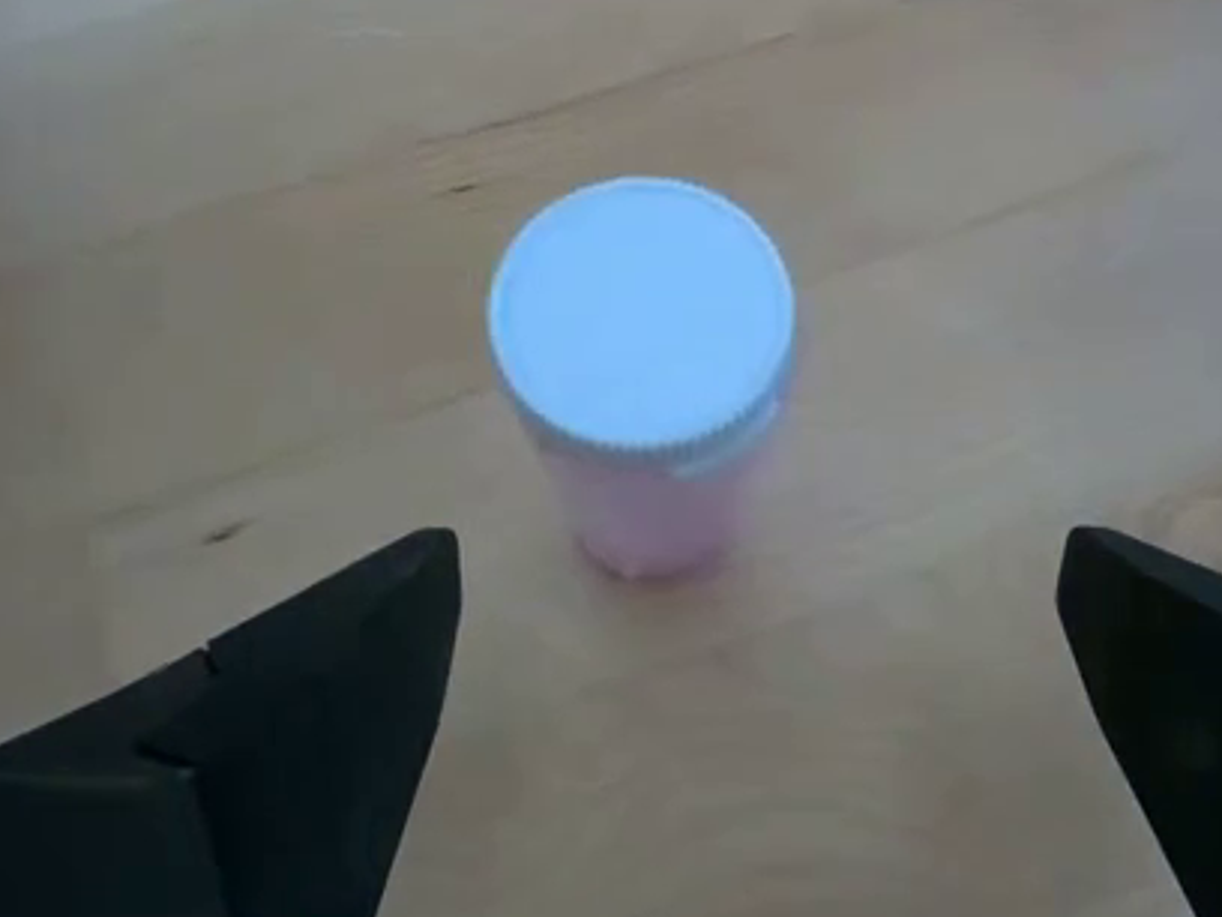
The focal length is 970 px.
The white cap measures 2.6cm across.
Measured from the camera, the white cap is 8.4cm away.
